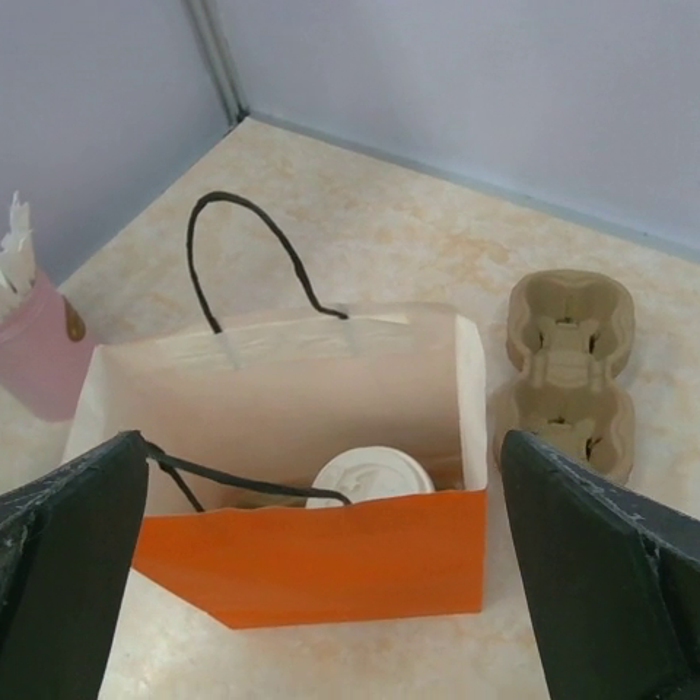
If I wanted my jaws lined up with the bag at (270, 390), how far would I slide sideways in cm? Left by 4.3 centimetres
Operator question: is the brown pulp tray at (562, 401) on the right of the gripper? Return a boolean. True
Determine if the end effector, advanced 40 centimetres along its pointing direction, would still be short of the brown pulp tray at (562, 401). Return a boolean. False
